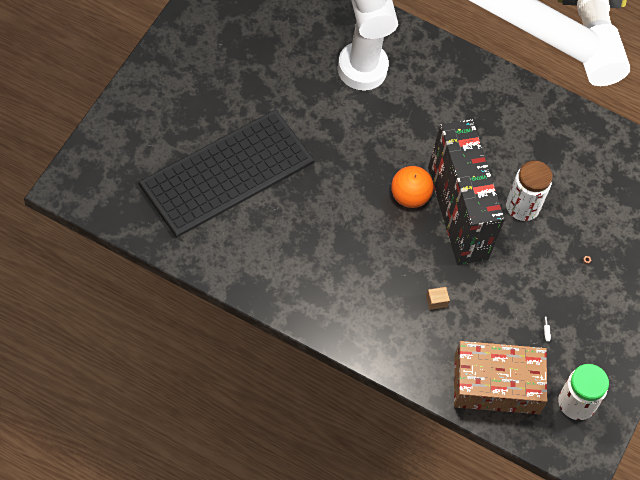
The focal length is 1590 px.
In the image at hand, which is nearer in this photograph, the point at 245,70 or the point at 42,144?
the point at 245,70

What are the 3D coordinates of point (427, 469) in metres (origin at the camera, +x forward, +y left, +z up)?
(3.356, -0.227, -0.485)

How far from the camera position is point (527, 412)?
2756mm

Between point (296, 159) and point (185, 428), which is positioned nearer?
point (296, 159)

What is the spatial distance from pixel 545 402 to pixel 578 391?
0.213 feet

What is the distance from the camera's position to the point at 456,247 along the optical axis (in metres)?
2.87

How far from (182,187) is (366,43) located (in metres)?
0.43

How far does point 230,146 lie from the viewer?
2.94 m

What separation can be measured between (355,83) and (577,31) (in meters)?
0.49

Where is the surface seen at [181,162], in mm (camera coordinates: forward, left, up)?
(2916, 254, 142)

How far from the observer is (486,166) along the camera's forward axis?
9.198 feet

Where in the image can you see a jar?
[583, 392]

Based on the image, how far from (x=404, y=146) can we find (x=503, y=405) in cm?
55.0

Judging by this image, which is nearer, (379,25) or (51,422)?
(379,25)

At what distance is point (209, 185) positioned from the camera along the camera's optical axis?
9.504 feet

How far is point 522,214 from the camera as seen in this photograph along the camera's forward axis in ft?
9.55

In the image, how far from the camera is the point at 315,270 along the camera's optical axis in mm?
2853

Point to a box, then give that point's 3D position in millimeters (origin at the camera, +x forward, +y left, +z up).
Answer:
(465, 192), at (2775, -254, 83)

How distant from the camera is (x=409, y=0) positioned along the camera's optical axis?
12.860ft
